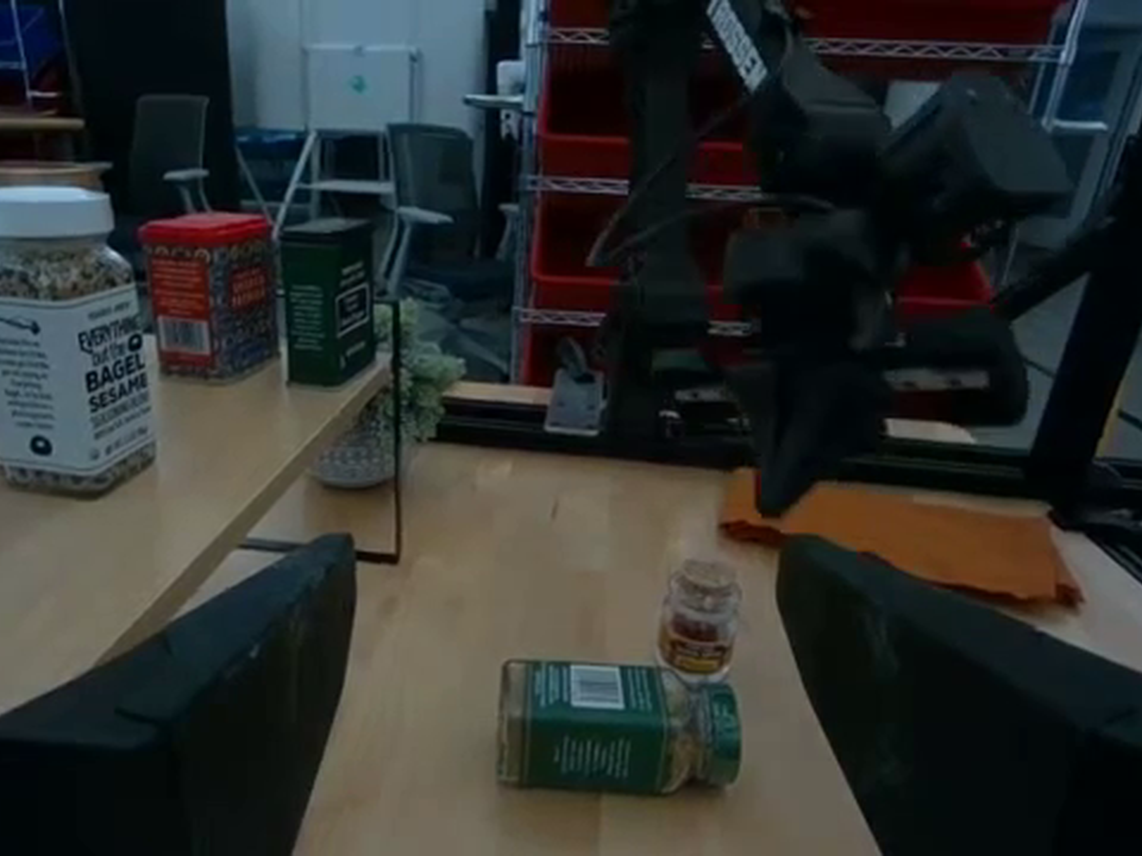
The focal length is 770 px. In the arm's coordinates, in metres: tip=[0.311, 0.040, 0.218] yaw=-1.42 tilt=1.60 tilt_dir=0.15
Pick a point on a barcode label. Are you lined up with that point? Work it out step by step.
Barcode label: pixel (593, 678)
Going straight down, the gripper lands: below the image
Offset right in the image: about 0.041 m
Offset up in the image: about 0.205 m
Image right, in the arm's axes = (cos(yaw), sin(yaw)) = (cos(-1.42), sin(-1.42)) = (0.150, -0.989)
Image up, in the arm's axes = (-sin(yaw), cos(yaw)) = (0.989, 0.150)
Move = offset right * image right + offset up * image up = 0.041 * (0.150, -0.989) + 0.205 * (0.989, 0.150) = (0.209, -0.010) m
Target = tip + move = (0.311, 0.040) + (0.209, -0.010) = (0.520, 0.030) m
Length of the move = sqrt(0.209^2 + (-0.010)^2) = 0.209 m
Lined up (within 0.02 m)? 0.209 >= 0.02, so no
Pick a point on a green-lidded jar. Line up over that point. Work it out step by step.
Green-lidded jar: pixel (619, 728)
Going straight down, the gripper lands: below the image
Offset right in the image: about 0.050 m
Offset up in the image: about 0.178 m
Image right, in the arm's axes = (cos(yaw), sin(yaw)) = (cos(-1.42), sin(-1.42)) = (0.150, -0.989)
Image up, in the arm's axes = (-sin(yaw), cos(yaw)) = (0.989, 0.150)
Move = offset right * image right + offset up * image up = 0.050 * (0.150, -0.989) + 0.178 * (0.989, 0.150) = (0.184, -0.023) m
Target = tip + move = (0.311, 0.040) + (0.184, -0.023) = (0.495, 0.017) m
Length of the move = sqrt(0.184^2 + (-0.023)^2) = 0.185 m
Lined up before the move (within 0.02 m)? 0.185 >= 0.02, so no
